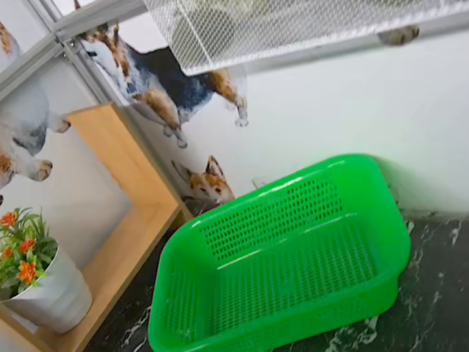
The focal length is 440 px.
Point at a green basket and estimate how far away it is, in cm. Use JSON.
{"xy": [286, 264], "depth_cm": 73.2}
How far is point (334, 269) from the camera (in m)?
0.674
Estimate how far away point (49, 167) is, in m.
0.854
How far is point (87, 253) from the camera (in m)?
0.918
